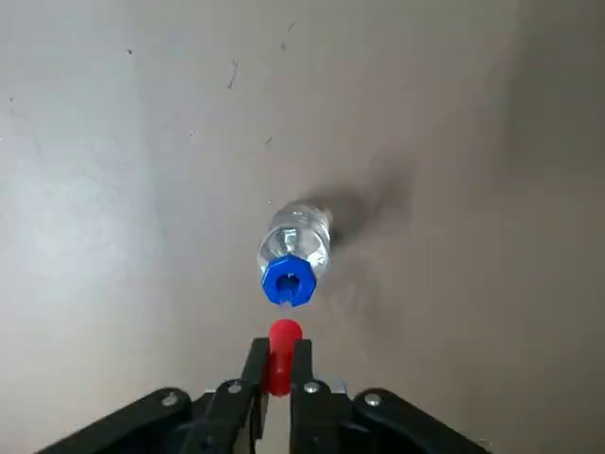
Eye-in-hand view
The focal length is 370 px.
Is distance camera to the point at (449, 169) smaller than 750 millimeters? yes
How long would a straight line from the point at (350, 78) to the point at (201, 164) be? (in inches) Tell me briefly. Going straight from the point at (350, 78) to the point at (201, 164) covers 6 inches.
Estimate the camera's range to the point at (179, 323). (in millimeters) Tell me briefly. From the viewpoint of this photo, the point at (179, 323) is 381 millimeters away.
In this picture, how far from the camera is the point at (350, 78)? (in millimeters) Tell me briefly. The z-distance from the camera to the point at (350, 78) is 295 millimeters.
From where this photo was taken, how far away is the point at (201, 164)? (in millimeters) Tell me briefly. The point at (201, 164) sits 323 millimeters from the camera.
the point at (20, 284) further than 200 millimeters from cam yes
